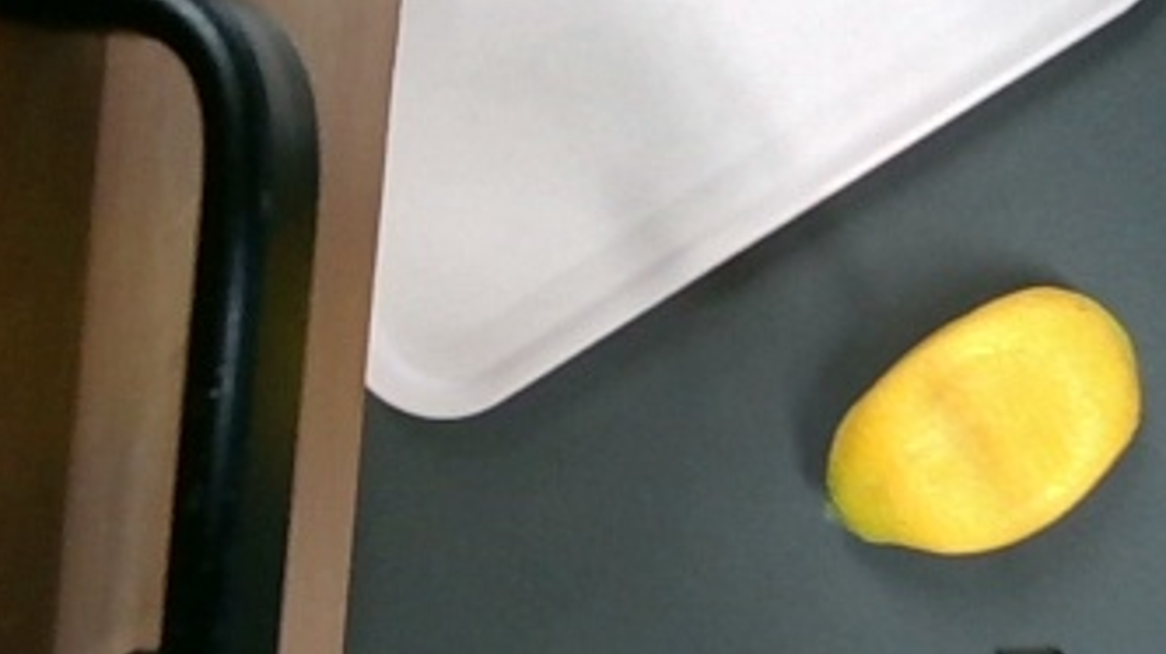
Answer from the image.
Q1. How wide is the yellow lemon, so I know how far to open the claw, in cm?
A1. approximately 5.2 cm

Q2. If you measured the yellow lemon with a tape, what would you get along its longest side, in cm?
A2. approximately 8.0 cm

